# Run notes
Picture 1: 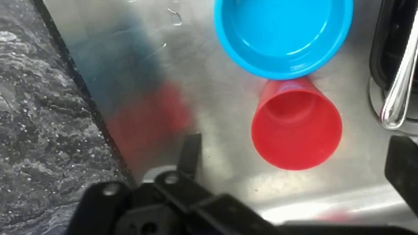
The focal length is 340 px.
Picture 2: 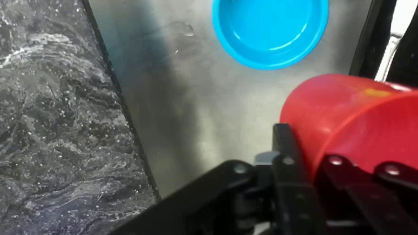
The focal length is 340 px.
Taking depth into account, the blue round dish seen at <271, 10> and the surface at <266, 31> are 2.4 centimeters apart.
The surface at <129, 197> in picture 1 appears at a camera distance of 11.0 centimeters.
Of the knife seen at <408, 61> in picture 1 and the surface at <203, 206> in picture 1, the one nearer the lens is the surface at <203, 206> in picture 1.
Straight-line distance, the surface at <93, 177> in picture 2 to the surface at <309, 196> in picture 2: 28.2 centimeters.
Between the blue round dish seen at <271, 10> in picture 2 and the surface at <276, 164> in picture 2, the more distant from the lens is the blue round dish seen at <271, 10> in picture 2.
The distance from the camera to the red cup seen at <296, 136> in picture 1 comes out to 33.4 centimeters.
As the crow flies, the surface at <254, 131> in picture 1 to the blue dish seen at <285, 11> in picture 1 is 11.8 centimeters.
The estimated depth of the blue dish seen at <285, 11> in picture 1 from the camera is 31.5 centimeters.
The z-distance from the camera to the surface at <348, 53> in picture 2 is 38.3 centimeters.
